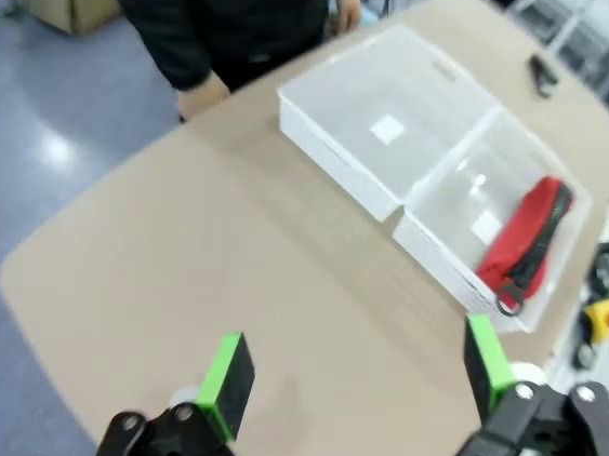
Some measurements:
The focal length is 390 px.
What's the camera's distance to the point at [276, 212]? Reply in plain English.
Close to 487 mm.
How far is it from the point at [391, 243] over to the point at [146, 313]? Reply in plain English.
Just about 310 mm.
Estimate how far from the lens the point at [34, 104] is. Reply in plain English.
1557 mm from the camera.
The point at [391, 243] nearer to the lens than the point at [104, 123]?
Yes
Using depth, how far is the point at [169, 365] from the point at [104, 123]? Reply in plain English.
approx 1524 mm
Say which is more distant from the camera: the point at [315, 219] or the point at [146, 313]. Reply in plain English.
the point at [315, 219]
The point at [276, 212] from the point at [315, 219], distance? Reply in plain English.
The distance is about 50 mm.
